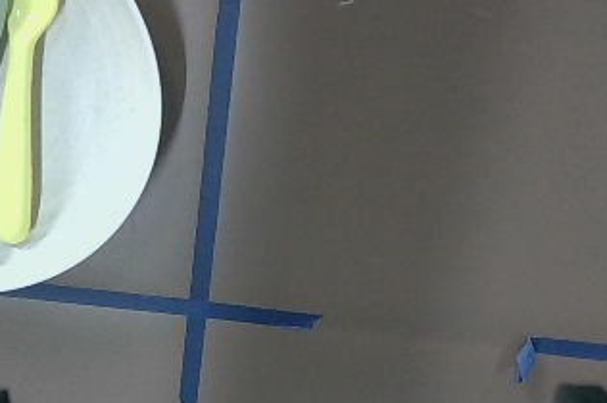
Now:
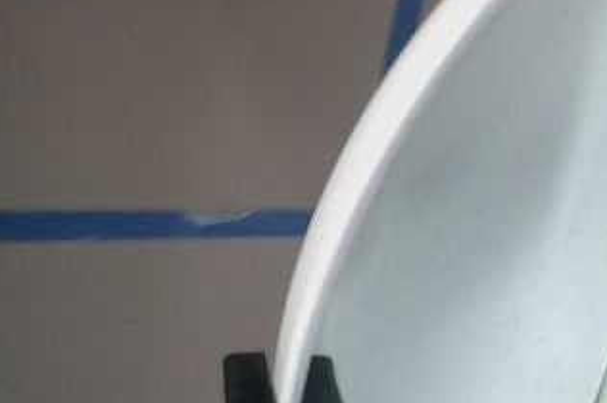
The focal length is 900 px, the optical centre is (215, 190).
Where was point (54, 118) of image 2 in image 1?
out of view
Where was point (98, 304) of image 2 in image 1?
out of view
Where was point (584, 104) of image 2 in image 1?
out of view
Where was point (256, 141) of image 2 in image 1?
out of view
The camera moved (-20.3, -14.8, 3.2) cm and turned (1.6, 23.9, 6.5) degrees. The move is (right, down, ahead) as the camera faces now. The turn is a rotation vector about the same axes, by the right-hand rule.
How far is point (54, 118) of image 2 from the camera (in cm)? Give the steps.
In image 1: out of view, so can't triangulate
Depth ≈ 25.7 cm
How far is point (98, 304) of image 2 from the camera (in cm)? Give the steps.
In image 1: out of view, so can't triangulate
Depth ≈ 28.4 cm
